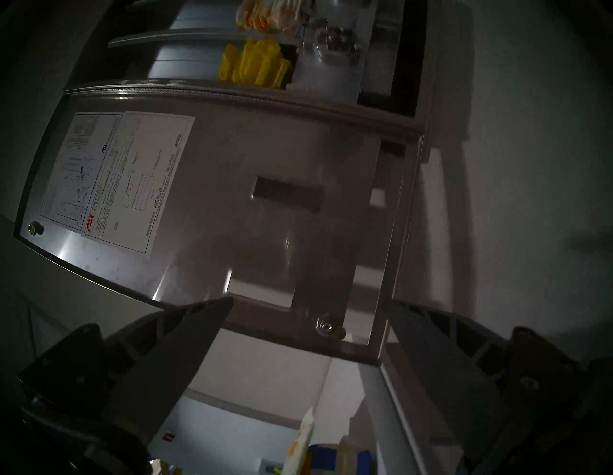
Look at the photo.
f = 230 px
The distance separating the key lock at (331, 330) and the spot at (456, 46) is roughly 0.500 m.
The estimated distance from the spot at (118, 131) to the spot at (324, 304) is 0.405 m.
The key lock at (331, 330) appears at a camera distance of 0.270 m.
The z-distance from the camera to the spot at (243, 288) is 0.282 m.
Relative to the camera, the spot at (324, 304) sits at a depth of 0.279 m.
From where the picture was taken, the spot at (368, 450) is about 0.235 m away.
